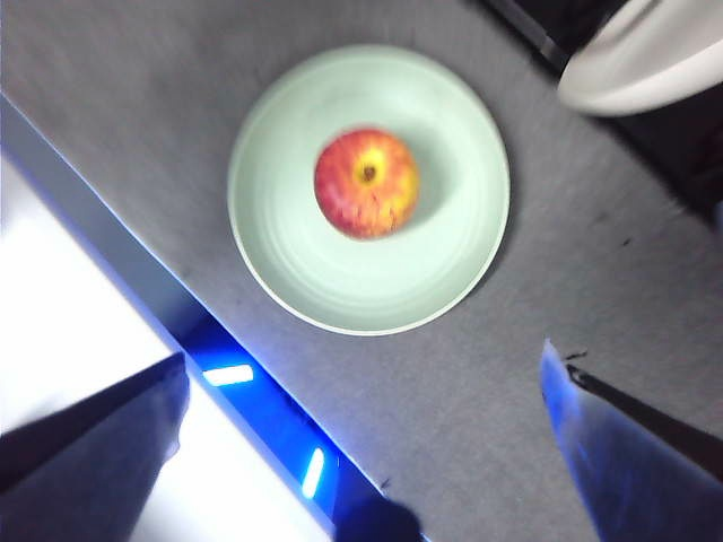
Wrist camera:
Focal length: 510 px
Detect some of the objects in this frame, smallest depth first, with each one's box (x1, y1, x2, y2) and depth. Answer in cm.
1. white plastic object: [558, 0, 723, 116], 25.0 cm
2. red yellow apple: [314, 129, 419, 238], 32.0 cm
3. light green plate: [228, 45, 509, 335], 37.6 cm

